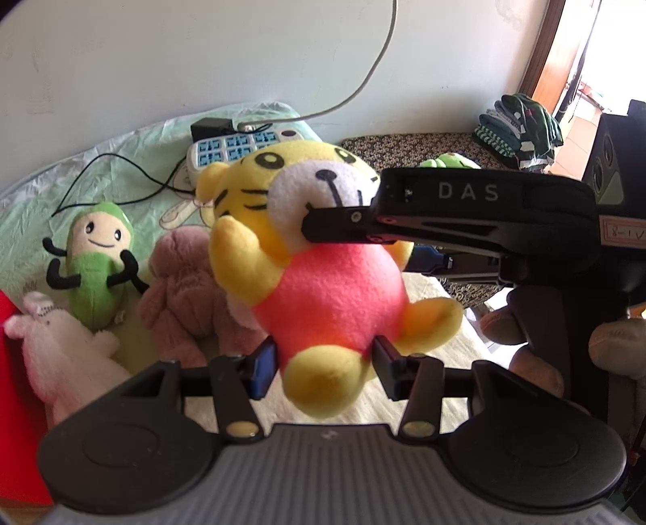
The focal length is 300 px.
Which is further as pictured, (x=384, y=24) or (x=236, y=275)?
(x=384, y=24)

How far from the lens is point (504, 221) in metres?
0.077

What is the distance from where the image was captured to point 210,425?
0.198 meters

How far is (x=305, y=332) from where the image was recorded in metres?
0.137

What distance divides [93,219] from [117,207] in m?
0.037

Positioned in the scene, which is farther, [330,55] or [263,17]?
[330,55]

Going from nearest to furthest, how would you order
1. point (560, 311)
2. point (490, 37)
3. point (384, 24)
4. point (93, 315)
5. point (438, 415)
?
point (438, 415) → point (560, 311) → point (93, 315) → point (384, 24) → point (490, 37)

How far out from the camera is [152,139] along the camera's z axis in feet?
1.385

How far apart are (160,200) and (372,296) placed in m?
0.333

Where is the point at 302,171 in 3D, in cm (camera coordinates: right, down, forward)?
(-1.7, -5.2, 15.6)

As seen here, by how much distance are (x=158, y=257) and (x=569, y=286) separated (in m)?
0.288

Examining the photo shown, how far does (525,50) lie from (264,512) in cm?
126.5

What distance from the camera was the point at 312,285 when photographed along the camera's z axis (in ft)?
0.470

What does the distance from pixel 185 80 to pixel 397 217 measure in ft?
1.844

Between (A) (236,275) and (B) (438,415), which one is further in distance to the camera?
(A) (236,275)

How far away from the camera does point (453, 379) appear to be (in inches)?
3.52

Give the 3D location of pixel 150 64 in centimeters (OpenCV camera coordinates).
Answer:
(-32.8, -36.9, 37.2)

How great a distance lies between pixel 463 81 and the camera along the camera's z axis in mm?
729

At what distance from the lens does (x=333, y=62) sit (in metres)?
0.548

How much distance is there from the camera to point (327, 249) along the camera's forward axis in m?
0.150

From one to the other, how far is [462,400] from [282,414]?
15.5 cm

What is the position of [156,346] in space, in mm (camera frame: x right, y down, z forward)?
(-143, 63, 209)

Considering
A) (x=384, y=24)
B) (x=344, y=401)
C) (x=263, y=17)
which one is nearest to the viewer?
(x=344, y=401)
